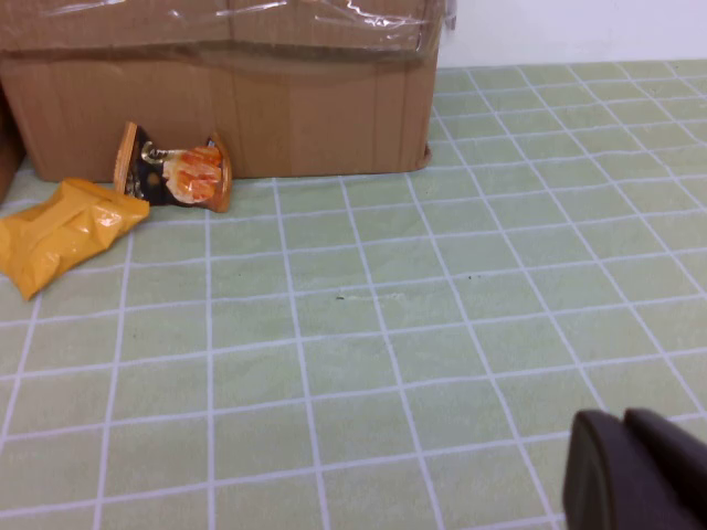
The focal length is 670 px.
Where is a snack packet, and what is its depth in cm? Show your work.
Pixel: (180, 177)
Endpoints: (117, 160), (231, 176)
Apparent size = sqrt((231 - 117)**2 + (176 - 160)**2) = 115 px
True size ~ 7.5 cm
Distance from the camera = focal length * true size / apparent size = 670 * 7.5 / 115 = 43.7 cm
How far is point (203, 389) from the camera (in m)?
0.350
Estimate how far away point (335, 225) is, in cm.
46.0
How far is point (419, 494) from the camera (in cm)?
30.8
